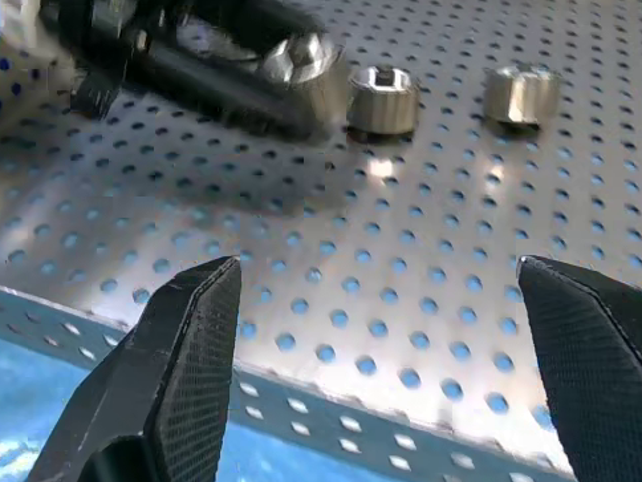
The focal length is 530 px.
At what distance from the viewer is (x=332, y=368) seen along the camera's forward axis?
0.182 meters

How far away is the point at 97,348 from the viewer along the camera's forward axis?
17.8 cm

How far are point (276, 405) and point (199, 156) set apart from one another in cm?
14.2

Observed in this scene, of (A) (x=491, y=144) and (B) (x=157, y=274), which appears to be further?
(A) (x=491, y=144)

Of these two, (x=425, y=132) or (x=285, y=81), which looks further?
(x=425, y=132)

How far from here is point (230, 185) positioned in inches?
9.55

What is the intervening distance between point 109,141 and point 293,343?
0.496ft

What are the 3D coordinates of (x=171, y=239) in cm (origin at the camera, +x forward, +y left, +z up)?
(22.1, 6.3, 0.1)

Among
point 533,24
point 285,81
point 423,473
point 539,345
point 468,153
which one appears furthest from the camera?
point 533,24

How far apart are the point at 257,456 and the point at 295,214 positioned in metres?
0.102

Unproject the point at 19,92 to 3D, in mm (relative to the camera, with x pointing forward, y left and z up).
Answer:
(277, 164, 81)

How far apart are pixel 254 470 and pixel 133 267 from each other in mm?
95

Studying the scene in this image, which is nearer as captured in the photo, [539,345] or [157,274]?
[539,345]

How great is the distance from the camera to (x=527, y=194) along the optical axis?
0.776 feet

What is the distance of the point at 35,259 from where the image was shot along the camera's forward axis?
0.213m

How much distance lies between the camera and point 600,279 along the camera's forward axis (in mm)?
85

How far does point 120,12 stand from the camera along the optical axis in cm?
17.0

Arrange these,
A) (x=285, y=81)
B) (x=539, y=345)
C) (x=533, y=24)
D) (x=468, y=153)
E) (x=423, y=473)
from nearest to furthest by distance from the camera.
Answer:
(x=539, y=345)
(x=423, y=473)
(x=285, y=81)
(x=468, y=153)
(x=533, y=24)

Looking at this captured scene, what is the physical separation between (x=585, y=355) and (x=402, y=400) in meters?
0.103

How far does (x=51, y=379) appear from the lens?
18.4 centimetres

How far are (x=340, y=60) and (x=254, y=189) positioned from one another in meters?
0.070

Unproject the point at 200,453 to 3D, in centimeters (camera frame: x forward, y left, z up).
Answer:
(7.4, 1.7, -3.0)

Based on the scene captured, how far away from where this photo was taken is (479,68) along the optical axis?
0.998ft
